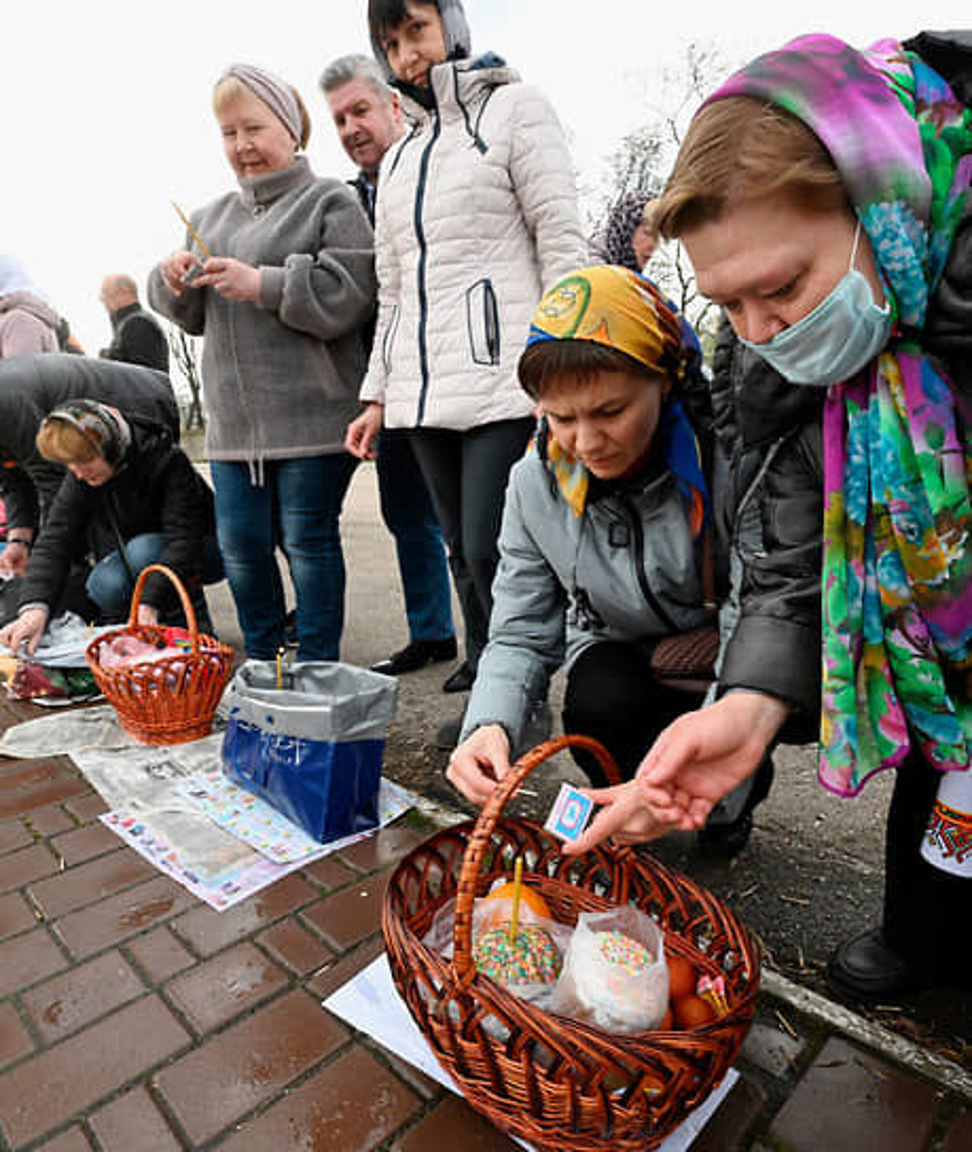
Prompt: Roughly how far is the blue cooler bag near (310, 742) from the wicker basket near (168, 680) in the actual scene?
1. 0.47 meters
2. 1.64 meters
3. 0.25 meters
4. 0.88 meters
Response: 1

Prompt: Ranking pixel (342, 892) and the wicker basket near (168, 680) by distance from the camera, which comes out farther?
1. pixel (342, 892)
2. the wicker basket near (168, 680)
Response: 2

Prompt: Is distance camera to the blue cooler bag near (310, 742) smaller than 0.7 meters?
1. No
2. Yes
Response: 1

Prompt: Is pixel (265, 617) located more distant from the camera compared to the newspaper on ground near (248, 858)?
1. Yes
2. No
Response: 1

